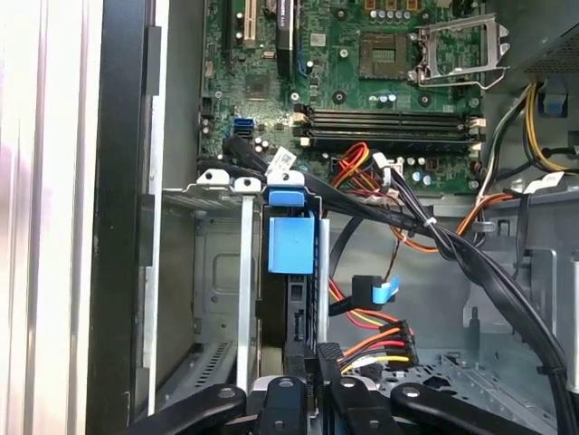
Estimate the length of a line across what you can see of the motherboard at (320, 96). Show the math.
Actual size ~ 24.1 cm
Opposite edges: (203, 96), (480, 96)
Size in the image = 480 - 203 = 277 px
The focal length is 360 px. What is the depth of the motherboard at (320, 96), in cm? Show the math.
Depth = focal length * actual size / size in the image = 360 * 24.1 / 277 = 31.3 cm
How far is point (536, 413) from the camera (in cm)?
22.5
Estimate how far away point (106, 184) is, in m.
0.152
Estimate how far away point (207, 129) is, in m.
0.302
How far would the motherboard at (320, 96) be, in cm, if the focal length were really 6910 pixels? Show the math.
Depth = focal length * actual size / size in the image = 6910 * 24.1 / 277 = 601.2 cm
